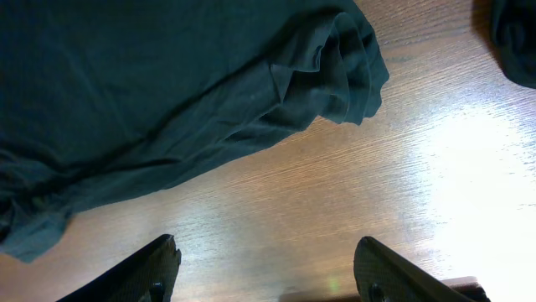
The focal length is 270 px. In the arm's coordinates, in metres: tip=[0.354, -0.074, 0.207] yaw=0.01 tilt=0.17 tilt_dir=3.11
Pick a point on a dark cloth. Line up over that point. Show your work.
Dark cloth: at (516, 42)
Where the gripper would land: (299, 107)
Error right in the picture ≈ 0.170 m
Error up in the picture ≈ 0.061 m
Picture right, in the arm's axes = (cos(yaw), sin(yaw)) = (cos(0.01), sin(0.01)) = (1.000, 0.010)
Picture up, in the arm's axes = (-sin(yaw), cos(yaw)) = (-0.010, 1.000)
Move = error right * picture right + error up * picture up = 0.170 * (1.000, 0.010) + 0.061 * (-0.010, 1.000) = (0.169, 0.063) m
Goal = tip + move = (0.354, -0.074) + (0.169, 0.063) = (0.523, -0.011) m
Distance to move = sqrt(0.169^2 + 0.063^2) = 0.180 m
Lined up before moving (within 0.02 m)? 0.180 >= 0.02, so no
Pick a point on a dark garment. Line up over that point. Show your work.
Dark garment: at (155, 87)
Where the gripper would land: (299, 107)
Error right in the picture ≈ -0.165 m
Error up in the picture ≈ 0.009 m
Picture right, in the arm's axes = (cos(yaw), sin(yaw)) = (cos(0.01), sin(0.01)) = (1.000, 0.010)
Picture up, in the arm's axes = (-sin(yaw), cos(yaw)) = (-0.010, 1.000)
Move = error right * picture right + error up * picture up = -0.165 * (1.000, 0.010) + 0.009 * (-0.010, 1.000) = (-0.165, 0.007) m
Goal = tip + move = (0.354, -0.074) + (-0.165, 0.007) = (0.189, -0.067) m
Distance to move = sqrt((-0.165)^2 + 0.007^2) = 0.165 m
Lined up before moving (within 0.02 m)? 0.165 >= 0.02, so no
